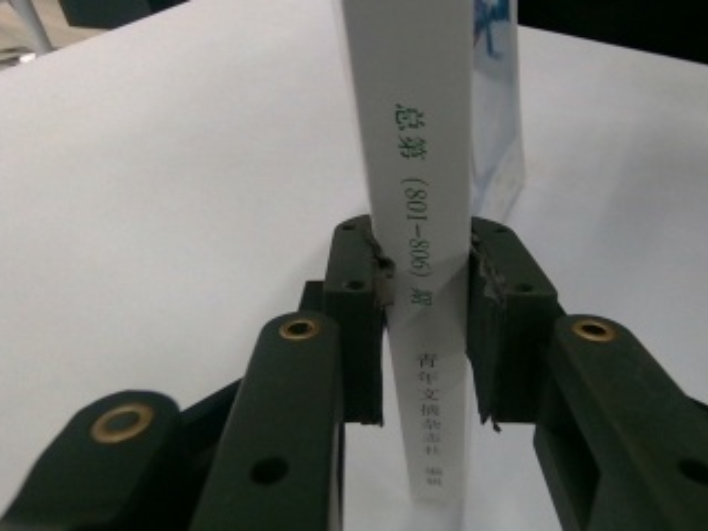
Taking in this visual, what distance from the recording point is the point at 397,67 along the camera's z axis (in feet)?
0.236

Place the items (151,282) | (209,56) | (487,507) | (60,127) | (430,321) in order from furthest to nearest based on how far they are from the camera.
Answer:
(209,56)
(60,127)
(151,282)
(487,507)
(430,321)

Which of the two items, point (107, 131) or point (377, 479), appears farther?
point (107, 131)

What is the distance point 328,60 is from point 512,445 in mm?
327

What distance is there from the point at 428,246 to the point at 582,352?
3.5 centimetres

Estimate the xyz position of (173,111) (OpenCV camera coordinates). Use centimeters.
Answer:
(-11.9, -10.3, 32.6)

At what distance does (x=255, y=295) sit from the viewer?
21.2cm

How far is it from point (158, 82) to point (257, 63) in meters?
0.076

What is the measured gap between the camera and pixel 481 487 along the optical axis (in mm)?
153

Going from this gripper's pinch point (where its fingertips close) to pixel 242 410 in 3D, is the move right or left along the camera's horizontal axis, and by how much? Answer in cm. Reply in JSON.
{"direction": "left", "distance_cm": 3.2}

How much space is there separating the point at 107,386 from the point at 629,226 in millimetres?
252

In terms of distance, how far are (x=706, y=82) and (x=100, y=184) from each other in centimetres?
44.5

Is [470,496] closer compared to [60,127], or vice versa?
[470,496]

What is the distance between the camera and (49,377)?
18.5cm

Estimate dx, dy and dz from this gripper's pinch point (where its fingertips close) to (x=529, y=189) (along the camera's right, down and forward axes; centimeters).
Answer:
(8.2, -5.0, 15.4)

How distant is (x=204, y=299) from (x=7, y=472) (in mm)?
86

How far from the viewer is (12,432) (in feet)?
0.559

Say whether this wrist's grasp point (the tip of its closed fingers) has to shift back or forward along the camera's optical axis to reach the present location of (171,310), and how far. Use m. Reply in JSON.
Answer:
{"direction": "forward", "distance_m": 0.095}

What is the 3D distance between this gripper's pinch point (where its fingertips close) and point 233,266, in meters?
0.135

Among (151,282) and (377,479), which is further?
(151,282)

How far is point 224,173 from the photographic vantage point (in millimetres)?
276

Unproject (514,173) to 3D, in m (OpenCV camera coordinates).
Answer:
(0.085, -0.049, 0.248)

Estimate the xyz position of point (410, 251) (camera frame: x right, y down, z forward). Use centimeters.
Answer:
(1.1, -0.3, 9.3)

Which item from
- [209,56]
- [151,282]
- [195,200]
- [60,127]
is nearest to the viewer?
[151,282]

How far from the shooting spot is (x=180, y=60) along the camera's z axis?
38.5 centimetres

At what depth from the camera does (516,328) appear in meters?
0.078

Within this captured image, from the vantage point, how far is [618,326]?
7.3 cm
